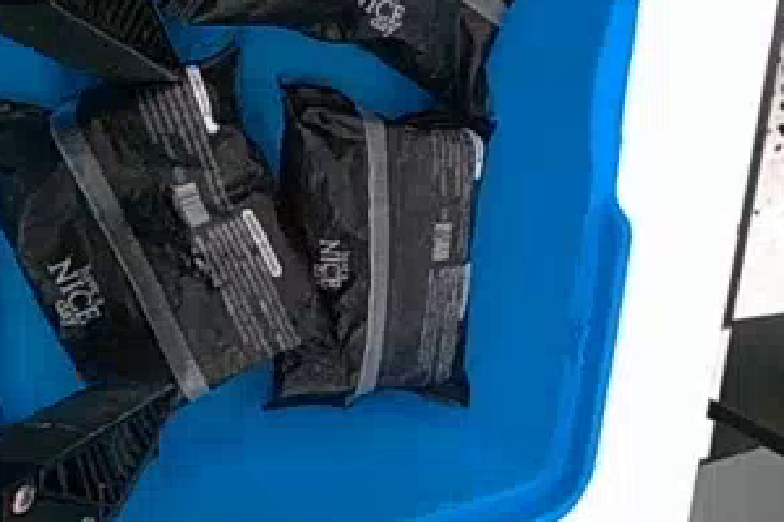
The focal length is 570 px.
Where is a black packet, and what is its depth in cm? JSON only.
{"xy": [380, 176], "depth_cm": 19.9}
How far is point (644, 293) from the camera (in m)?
0.323
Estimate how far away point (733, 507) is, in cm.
178.4
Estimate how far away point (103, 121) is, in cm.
16.8
